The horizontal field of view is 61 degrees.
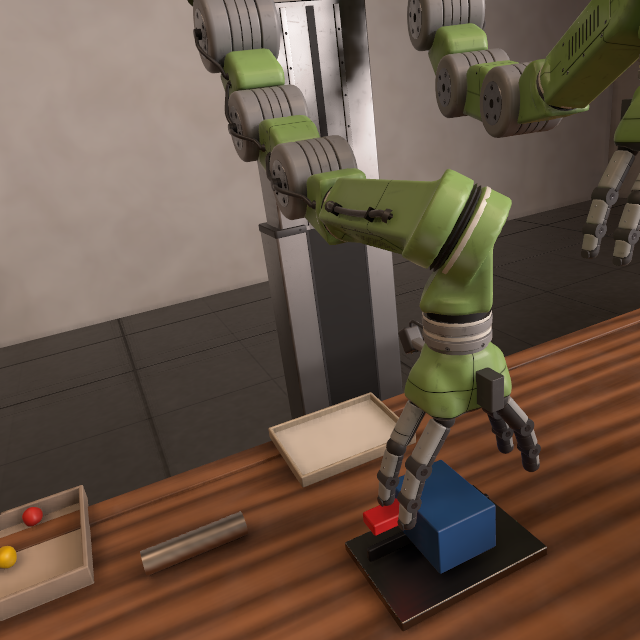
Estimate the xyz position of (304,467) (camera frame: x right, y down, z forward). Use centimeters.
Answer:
(-2.1, 20.3, 75.3)

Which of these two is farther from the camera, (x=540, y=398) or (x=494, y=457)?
(x=540, y=398)

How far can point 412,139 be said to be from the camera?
14.588 ft

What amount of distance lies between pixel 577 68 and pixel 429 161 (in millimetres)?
4158

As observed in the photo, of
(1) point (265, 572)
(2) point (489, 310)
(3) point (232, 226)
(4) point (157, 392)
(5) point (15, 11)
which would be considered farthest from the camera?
(3) point (232, 226)

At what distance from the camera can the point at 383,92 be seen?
4.225 m

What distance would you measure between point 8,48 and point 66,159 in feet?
2.179

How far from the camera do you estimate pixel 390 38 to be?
412.2 centimetres

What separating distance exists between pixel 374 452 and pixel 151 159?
3.403 meters

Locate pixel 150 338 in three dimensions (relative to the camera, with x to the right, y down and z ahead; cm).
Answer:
(-106.9, 11.7, 344.6)

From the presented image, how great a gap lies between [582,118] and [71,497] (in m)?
5.612

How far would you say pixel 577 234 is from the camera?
439.3 centimetres

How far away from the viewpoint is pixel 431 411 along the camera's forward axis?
18.56 inches

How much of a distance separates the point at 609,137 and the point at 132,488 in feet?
17.679

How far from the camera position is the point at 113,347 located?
3.383m

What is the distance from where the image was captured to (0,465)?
7.540ft

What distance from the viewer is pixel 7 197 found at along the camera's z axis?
3.398m

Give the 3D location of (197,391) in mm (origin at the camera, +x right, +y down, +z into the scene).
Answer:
(-604, 353, 2696)

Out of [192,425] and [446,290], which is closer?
[446,290]

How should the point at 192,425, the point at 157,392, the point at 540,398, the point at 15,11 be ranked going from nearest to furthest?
the point at 540,398 → the point at 192,425 → the point at 157,392 → the point at 15,11

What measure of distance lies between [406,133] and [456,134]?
49.6cm

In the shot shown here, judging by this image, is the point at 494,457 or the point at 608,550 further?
the point at 494,457

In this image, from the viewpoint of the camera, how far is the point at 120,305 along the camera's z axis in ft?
12.701
